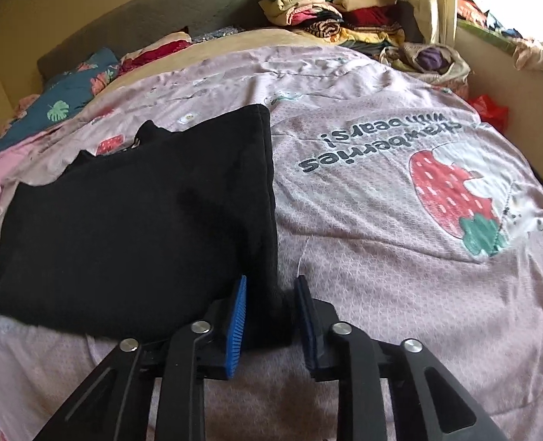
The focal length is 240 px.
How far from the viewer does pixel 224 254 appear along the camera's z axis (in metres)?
0.13

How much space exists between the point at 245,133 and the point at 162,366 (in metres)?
0.18

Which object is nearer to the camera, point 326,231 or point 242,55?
point 326,231

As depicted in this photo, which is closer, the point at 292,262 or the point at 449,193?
the point at 292,262

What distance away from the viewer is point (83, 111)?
42.5cm

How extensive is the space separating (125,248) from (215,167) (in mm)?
89

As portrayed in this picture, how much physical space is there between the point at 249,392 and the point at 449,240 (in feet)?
0.50

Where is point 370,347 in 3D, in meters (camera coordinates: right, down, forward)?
(0.031, 0.040, 0.063)

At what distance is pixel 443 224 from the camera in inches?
5.39

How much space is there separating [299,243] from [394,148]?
0.14 meters

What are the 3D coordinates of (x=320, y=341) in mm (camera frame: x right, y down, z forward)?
(16, 40, 70)

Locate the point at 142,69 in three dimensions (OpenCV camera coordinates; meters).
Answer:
(-0.697, -0.817, 0.952)

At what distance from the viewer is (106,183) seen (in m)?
0.20

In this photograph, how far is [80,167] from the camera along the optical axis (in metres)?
0.23

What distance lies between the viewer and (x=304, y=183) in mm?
179

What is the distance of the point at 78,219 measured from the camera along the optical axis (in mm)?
169

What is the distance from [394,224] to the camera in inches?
5.55

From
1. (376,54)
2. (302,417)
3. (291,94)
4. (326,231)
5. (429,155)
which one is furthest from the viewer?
(376,54)

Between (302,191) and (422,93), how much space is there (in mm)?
308

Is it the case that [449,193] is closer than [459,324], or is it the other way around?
[459,324]

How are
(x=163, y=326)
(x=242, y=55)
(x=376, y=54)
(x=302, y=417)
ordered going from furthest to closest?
(x=376, y=54)
(x=242, y=55)
(x=163, y=326)
(x=302, y=417)

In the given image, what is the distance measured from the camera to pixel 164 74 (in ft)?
1.58

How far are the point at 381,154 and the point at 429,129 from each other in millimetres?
89
